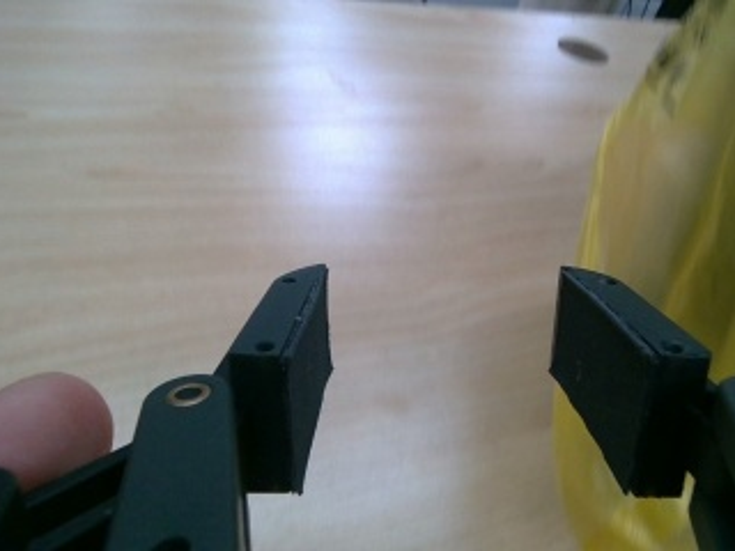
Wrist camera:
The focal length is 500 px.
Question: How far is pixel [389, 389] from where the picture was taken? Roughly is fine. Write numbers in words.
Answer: nineteen centimetres

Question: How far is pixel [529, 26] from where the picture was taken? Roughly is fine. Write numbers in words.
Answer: forty-seven centimetres

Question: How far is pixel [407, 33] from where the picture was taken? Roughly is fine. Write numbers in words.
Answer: forty-one centimetres

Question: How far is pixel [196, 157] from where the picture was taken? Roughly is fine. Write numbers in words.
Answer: twenty-seven centimetres

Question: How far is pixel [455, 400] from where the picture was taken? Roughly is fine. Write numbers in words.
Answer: nineteen centimetres

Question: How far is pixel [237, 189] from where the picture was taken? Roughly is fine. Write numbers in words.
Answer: twenty-five centimetres

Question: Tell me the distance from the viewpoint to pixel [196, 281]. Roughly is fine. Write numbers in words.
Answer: twenty-one centimetres

